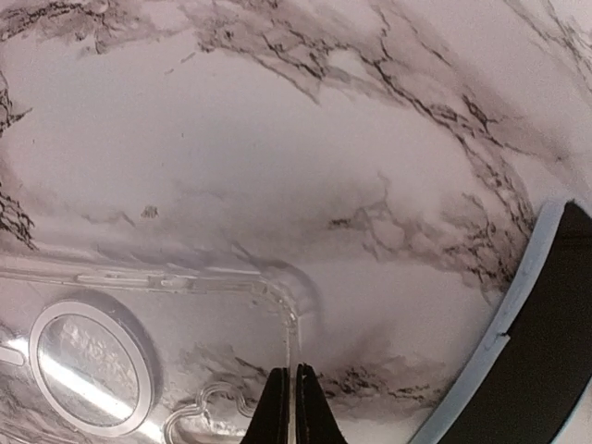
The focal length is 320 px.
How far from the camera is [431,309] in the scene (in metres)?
0.100

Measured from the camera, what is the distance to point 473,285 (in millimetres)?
101

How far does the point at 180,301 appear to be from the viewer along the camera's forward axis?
9.9cm

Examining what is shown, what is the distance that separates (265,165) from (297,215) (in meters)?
0.019

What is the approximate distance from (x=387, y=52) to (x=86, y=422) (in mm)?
190

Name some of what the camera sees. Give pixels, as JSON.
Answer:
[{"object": "dark phone", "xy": [550, 370]}]

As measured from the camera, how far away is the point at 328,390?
0.325ft

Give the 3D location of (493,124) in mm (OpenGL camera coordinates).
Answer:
(79, 37, -102)

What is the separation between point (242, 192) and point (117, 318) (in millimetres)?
63

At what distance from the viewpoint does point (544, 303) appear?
0.099 metres

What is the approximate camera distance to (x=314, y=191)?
0.100m

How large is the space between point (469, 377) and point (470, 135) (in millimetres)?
88

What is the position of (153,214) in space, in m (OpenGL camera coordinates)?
(-0.045, 0.002, -0.099)

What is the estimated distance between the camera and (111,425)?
0.318 ft

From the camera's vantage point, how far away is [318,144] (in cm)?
10.0
